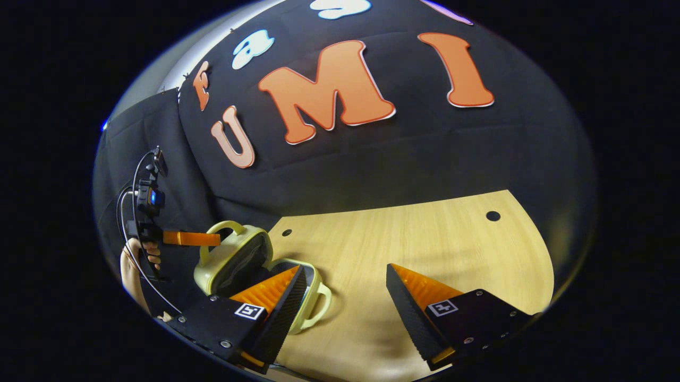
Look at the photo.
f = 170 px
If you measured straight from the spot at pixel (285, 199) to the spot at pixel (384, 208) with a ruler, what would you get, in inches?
18.0
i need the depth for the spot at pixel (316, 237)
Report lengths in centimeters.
66.9
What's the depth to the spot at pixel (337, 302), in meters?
0.368
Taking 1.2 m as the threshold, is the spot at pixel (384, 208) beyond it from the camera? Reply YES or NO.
NO
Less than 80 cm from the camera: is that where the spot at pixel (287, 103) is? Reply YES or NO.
YES
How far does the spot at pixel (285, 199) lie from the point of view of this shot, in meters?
0.786
